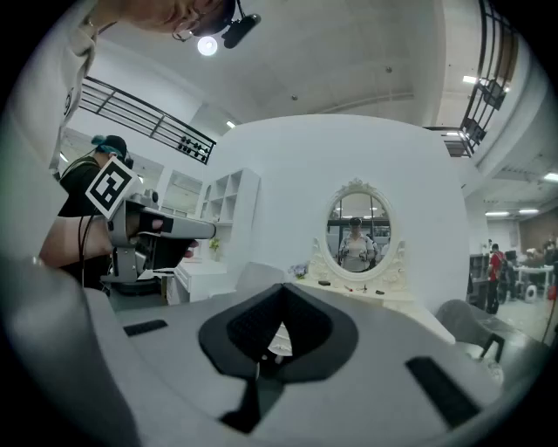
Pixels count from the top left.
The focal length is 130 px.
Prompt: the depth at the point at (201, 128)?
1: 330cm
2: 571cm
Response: 1

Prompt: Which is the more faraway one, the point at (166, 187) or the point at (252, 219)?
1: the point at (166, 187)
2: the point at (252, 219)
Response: 1

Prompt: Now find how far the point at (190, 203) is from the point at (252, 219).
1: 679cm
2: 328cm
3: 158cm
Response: 2

